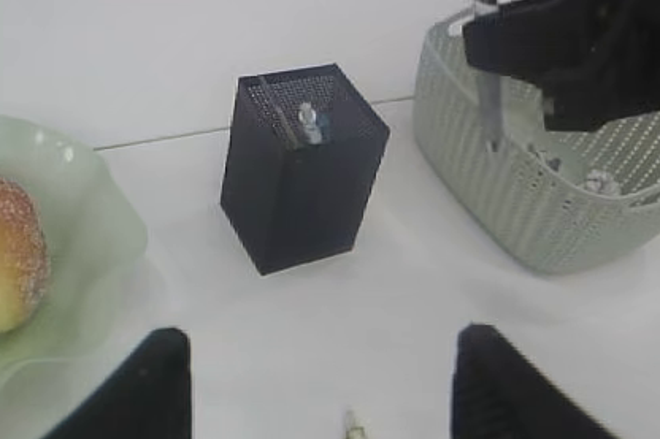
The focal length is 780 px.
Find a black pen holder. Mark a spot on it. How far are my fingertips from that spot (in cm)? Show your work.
Where the fingertips would meet: pixel (324, 380), depth ≈ 12.0 cm
Black pen holder: pixel (310, 138), depth ≈ 44.3 cm
Ahead = object depth - fingertip depth = 44.3 - 12.0 = 32.3 cm
Right of the fingertips ≈ -0.2 cm
Down from the fingertips ≈ -5.3 cm
Straight-line distance = √(ahead² + right² + down²) = √(32.3² + (-0.2)² + (-5.3)²) = 32.7 cm
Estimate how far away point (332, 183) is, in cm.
47.0
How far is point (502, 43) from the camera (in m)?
0.38
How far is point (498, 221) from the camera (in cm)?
54.8
